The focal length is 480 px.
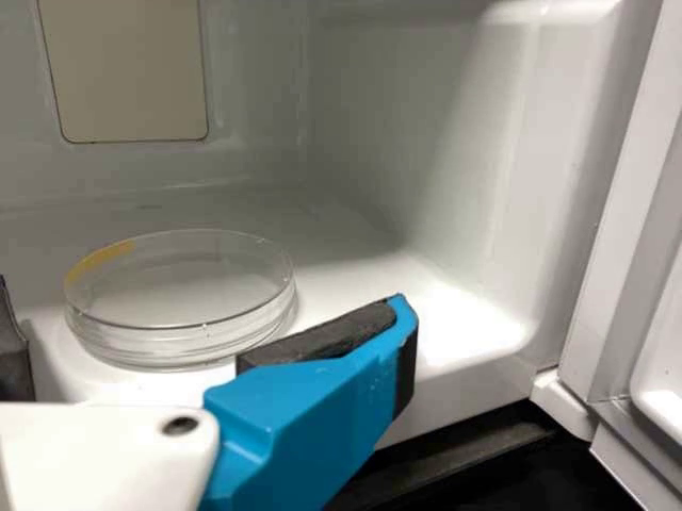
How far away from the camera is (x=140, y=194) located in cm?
38.8

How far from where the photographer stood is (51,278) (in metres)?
0.25

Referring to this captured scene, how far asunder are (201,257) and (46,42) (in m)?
0.20

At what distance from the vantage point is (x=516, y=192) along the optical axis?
0.661 ft

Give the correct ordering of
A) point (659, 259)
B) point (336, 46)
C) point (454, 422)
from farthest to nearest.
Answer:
point (336, 46)
point (454, 422)
point (659, 259)

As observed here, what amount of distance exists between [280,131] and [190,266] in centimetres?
20.3

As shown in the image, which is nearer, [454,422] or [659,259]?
[659,259]

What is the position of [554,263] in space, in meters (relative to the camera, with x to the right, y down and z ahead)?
(0.087, 0.005, 0.192)

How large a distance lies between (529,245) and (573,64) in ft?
0.23

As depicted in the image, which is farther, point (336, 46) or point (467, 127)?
point (336, 46)

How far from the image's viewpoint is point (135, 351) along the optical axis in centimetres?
17.9

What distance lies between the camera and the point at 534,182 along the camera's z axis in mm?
191

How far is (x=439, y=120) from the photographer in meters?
0.25

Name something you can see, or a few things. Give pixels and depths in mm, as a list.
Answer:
- open door (638, 213): 159 mm
- dish (180, 293): 234 mm

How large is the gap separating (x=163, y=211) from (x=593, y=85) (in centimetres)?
29.1

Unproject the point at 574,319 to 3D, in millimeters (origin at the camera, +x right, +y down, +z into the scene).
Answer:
(98, 28, 199)

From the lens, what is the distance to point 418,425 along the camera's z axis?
199 mm

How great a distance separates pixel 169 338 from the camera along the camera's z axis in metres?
0.18
